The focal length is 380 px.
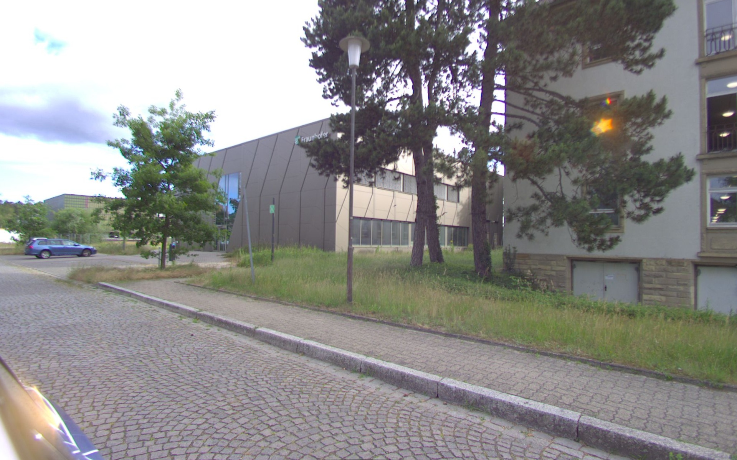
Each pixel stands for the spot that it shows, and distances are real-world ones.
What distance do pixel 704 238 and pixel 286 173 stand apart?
25365mm

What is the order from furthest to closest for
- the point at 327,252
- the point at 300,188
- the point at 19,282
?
the point at 300,188 > the point at 327,252 > the point at 19,282

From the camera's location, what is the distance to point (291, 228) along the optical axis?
2976 centimetres

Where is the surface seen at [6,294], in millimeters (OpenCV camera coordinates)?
(-9360, 1695, 10071)

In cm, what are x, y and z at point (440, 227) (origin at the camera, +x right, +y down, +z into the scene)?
(371, -4, 1822)

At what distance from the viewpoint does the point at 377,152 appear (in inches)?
463

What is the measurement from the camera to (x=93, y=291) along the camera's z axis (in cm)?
1162

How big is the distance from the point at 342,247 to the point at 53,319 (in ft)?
66.8

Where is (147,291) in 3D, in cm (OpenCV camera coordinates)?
(-604, 170, 1072)

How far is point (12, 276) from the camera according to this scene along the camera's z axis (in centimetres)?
1591

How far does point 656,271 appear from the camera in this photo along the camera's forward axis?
14.7m

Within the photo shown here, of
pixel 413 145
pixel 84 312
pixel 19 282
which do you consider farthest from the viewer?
pixel 19 282

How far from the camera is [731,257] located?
43.8 feet

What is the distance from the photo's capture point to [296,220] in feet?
96.4

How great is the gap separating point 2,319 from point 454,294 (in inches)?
357

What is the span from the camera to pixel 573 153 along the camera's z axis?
32.5 ft

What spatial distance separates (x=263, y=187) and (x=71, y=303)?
24.3m

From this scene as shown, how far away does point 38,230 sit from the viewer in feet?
124

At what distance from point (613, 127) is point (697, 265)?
23.7 feet

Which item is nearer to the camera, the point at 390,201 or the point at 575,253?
the point at 575,253

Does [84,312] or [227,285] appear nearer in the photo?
[84,312]

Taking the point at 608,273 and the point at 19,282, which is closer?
the point at 19,282

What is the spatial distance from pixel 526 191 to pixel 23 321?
18072mm
